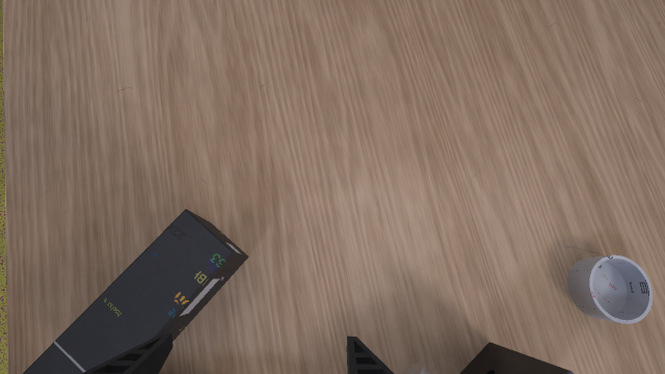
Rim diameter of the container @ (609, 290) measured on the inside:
0.04 m
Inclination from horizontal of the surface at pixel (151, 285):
0°
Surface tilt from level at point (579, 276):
88°
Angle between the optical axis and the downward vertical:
15°
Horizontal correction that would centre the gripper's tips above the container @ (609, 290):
0.20 m
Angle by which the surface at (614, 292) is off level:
0°
